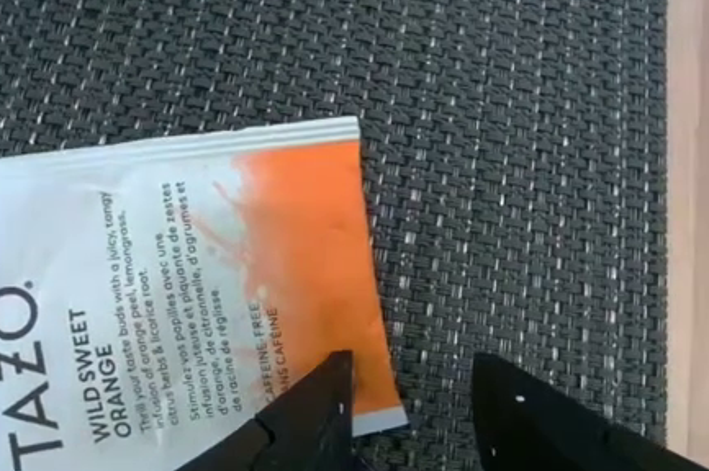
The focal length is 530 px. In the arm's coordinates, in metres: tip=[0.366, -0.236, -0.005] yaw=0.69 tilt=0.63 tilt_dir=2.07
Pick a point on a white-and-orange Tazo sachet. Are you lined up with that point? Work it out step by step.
White-and-orange Tazo sachet: pixel (162, 296)
Spot straight below the gripper: (395, 379)
Offset right in the image ≈ -0.048 m
Offset up in the image ≈ 0.016 m
Image right, in the arm's axes = (cos(yaw), sin(yaw)) = (cos(0.69), sin(0.69)) = (0.771, 0.637)
Image up, in the arm's axes = (-sin(yaw), cos(yaw)) = (-0.637, 0.771)
Move = offset right · image right + offset up · image up = -0.048 · (0.771, 0.637) + 0.016 · (-0.637, 0.771) = (-0.047, -0.018) m
New position = tip + move = (0.366, -0.236) + (-0.047, -0.018) = (0.319, -0.254) m
Distance to move = √((-0.047)² + (-0.018)²) = 0.050 m
Lined up (within 0.02 m)? 0.050 ≥ 0.02, so no
